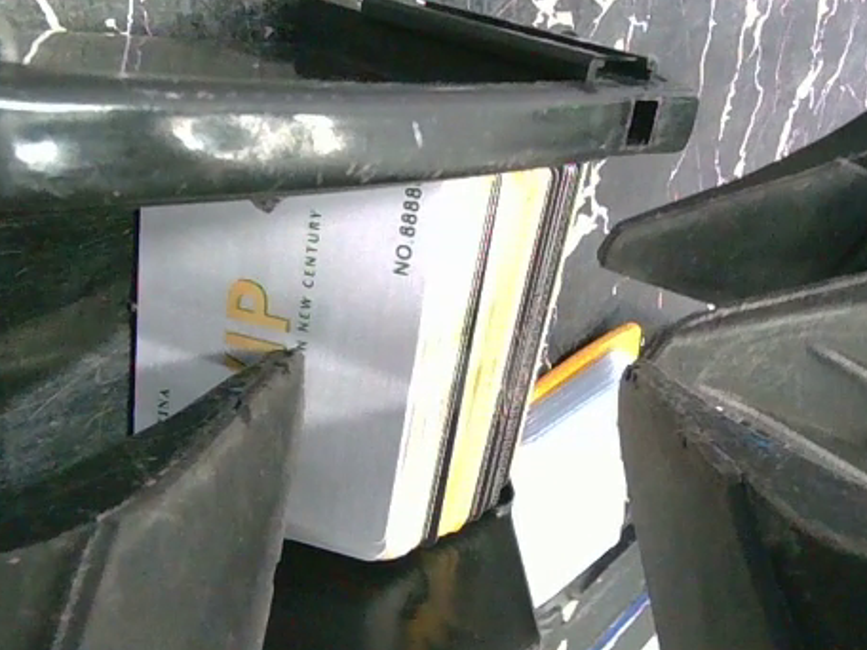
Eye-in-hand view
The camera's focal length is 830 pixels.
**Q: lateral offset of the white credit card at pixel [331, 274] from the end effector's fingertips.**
left: 2.1 centimeters

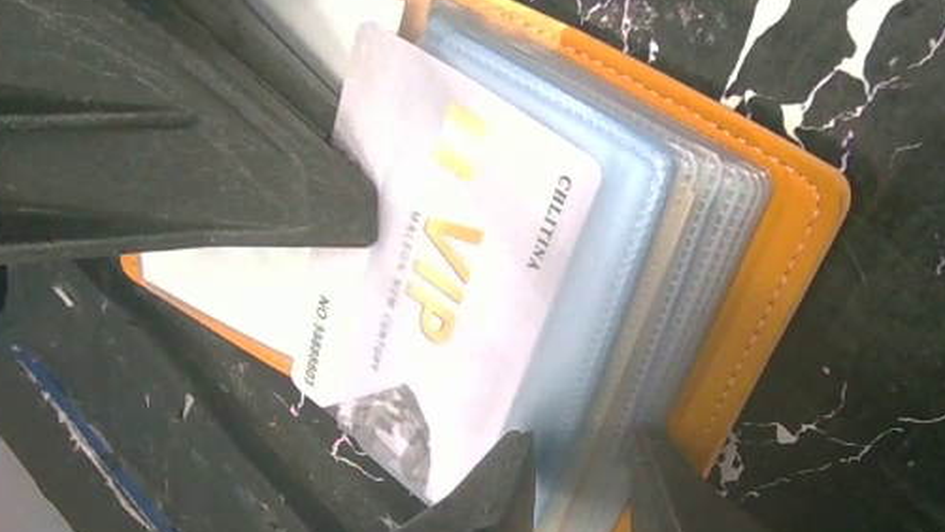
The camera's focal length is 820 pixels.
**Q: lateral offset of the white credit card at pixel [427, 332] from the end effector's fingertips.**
left: 3.0 centimeters

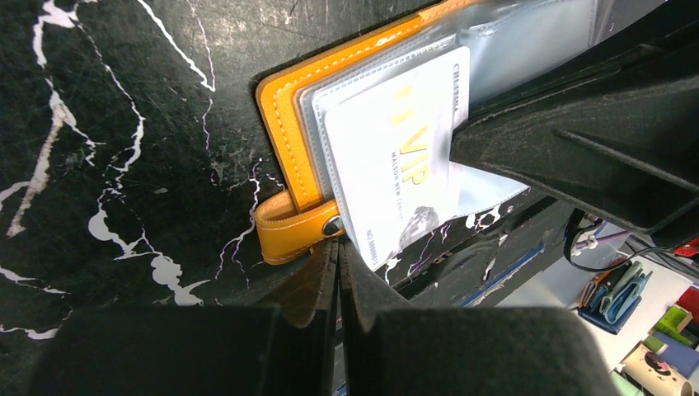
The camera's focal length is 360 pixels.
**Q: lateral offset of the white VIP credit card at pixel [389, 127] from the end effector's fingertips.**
right: 1.8 centimeters

